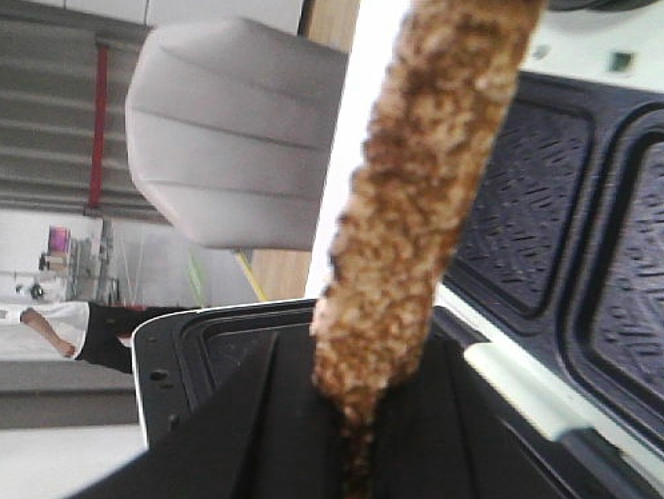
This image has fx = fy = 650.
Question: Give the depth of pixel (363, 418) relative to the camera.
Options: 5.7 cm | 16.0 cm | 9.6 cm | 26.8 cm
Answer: 9.6 cm

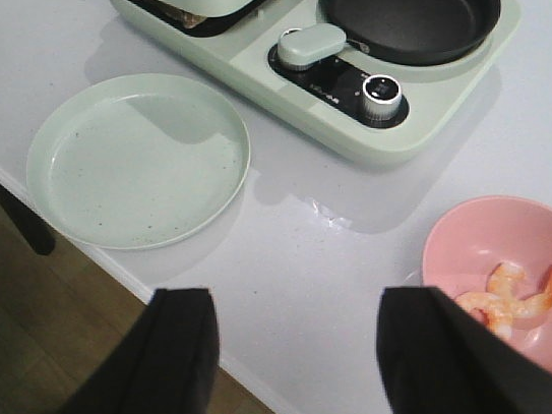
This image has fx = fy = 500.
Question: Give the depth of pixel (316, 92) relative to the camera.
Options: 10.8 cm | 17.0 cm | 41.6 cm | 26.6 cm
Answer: 41.6 cm

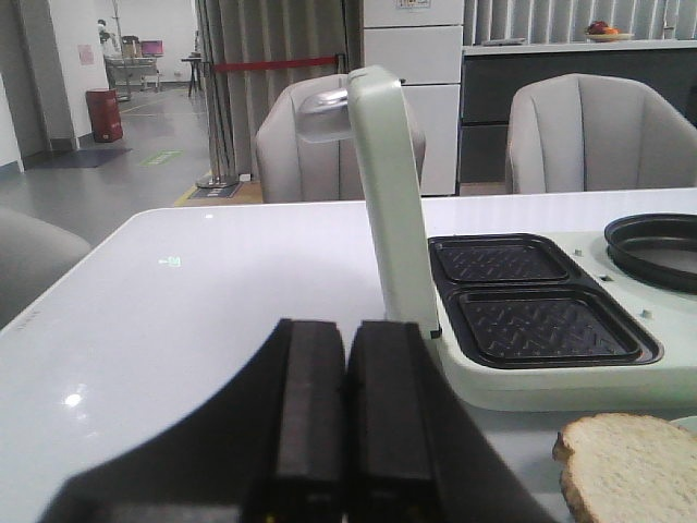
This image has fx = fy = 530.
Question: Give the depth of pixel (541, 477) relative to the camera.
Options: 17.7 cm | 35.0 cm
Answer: 35.0 cm

